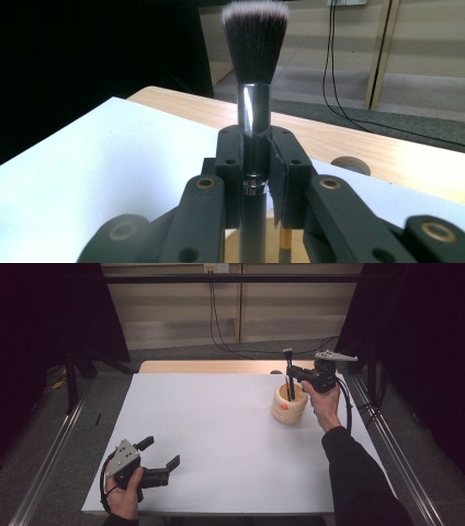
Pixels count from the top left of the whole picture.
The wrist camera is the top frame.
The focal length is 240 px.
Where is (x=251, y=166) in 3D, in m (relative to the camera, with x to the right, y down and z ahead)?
(0.008, 0.014, 0.092)

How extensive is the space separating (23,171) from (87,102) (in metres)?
0.96

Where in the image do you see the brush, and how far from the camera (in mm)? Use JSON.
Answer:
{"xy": [254, 70], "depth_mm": 79}

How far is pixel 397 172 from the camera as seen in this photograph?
29.4cm

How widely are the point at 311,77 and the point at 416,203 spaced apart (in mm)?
1337

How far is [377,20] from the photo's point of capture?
1098 mm

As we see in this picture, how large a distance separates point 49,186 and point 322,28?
1.30 metres

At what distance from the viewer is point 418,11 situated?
1012 millimetres

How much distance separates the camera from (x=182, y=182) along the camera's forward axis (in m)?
0.33

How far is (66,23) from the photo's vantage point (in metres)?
1.10

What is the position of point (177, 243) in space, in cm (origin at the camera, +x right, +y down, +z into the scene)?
(-1.1, 2.3, 4.8)

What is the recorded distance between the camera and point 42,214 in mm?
326

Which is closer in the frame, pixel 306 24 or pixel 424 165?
pixel 424 165

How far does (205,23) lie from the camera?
5.247 feet

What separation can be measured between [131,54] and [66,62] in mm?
354

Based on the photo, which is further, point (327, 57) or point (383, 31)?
point (327, 57)

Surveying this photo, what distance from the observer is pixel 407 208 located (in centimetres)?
24.0

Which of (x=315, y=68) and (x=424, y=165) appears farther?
(x=315, y=68)
